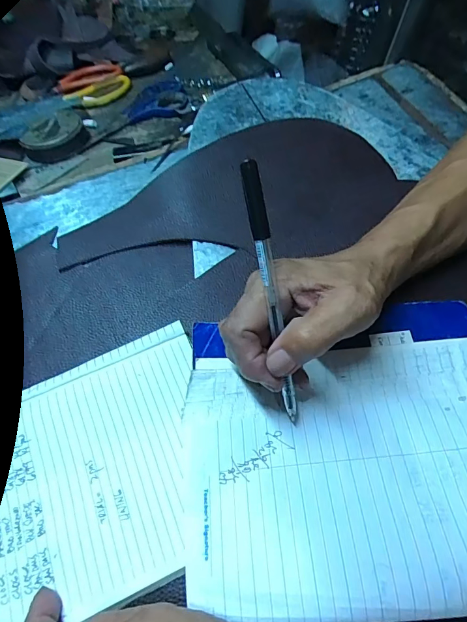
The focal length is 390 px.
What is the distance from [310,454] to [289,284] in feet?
0.346

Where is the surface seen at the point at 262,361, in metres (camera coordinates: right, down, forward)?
(0.016, 0.029, 0.220)

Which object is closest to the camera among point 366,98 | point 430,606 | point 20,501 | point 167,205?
point 430,606

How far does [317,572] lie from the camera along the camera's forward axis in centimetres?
20.3

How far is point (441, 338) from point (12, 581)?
1.023 feet

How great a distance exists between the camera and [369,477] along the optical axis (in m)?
0.227

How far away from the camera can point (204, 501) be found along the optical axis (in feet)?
0.748

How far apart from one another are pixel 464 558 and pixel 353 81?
471 millimetres

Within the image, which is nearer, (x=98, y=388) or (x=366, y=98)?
(x=98, y=388)

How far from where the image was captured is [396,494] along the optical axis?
0.219 meters

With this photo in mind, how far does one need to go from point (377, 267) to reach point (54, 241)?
0.956 ft

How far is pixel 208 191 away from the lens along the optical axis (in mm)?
371

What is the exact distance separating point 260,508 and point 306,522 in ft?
0.086

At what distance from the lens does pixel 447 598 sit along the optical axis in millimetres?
194

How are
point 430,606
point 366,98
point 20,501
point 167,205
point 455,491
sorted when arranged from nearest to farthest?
1. point 430,606
2. point 455,491
3. point 20,501
4. point 167,205
5. point 366,98

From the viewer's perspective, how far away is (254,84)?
16.83 inches

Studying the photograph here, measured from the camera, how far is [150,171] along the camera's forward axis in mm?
413

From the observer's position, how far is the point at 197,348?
289mm

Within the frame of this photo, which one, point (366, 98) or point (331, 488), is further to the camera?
point (366, 98)

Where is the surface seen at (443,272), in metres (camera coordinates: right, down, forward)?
(0.169, -0.031, 0.312)

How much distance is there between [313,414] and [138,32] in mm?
731

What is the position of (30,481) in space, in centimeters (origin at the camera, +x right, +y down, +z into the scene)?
(-12.9, 10.9, 24.8)

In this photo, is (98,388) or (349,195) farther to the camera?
(349,195)
